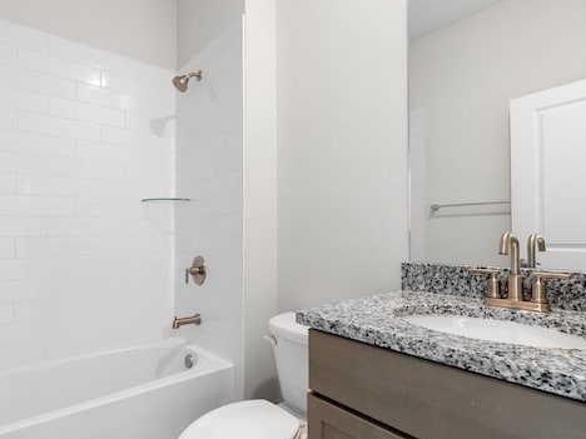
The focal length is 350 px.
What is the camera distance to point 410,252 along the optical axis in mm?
1299

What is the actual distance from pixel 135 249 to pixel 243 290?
804 mm

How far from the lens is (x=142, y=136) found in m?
2.08

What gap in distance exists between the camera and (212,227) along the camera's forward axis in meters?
1.88

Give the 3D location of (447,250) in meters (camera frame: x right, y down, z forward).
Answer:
(0.50, 0.10, 1.21)

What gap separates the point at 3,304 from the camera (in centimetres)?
158

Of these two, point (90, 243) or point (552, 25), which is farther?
point (90, 243)

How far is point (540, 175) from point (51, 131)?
2.09 meters

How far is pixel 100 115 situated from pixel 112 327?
121 cm

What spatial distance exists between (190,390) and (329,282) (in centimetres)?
78

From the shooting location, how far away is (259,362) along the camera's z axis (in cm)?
171

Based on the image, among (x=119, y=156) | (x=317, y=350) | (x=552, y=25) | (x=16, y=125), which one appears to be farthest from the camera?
(x=119, y=156)

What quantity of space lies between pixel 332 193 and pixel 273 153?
0.44 meters

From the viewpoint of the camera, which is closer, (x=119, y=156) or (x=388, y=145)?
(x=388, y=145)

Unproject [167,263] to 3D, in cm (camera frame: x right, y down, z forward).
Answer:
(-80, 28, 216)

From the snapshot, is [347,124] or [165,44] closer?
[347,124]

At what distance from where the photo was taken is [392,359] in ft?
2.31

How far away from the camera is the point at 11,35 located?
1.65 metres

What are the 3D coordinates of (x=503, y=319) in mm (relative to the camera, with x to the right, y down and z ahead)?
(521, 251, 934)

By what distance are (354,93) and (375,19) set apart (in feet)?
0.91

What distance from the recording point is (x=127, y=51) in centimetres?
204

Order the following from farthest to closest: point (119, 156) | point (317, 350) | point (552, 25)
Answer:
point (119, 156) > point (552, 25) > point (317, 350)

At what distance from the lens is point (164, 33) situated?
2207mm
